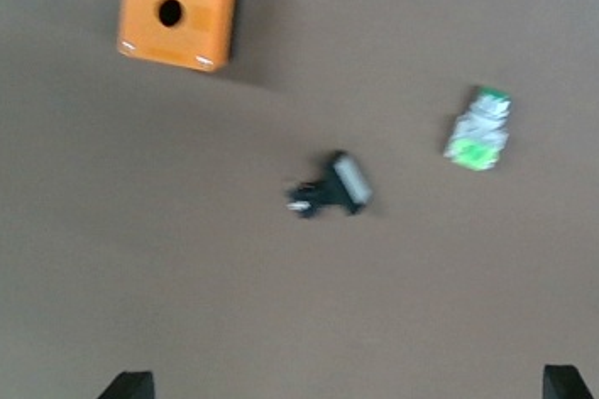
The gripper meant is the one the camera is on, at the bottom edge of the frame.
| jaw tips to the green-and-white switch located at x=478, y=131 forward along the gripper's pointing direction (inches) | 14.5 |
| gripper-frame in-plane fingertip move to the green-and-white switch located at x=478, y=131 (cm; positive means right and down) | +7.7, -3.4 |
